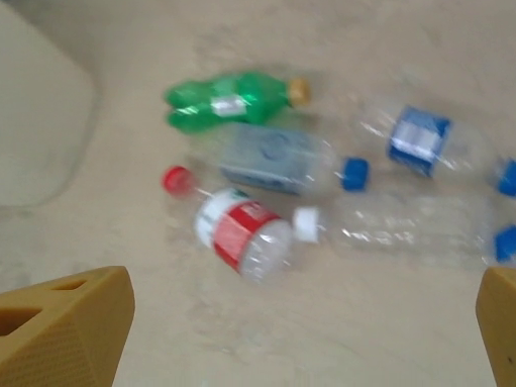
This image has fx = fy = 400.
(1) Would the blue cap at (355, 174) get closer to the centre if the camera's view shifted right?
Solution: yes
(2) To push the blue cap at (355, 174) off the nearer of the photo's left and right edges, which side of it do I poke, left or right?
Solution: left
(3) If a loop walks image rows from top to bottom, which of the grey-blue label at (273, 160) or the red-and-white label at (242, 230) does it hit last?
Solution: the red-and-white label
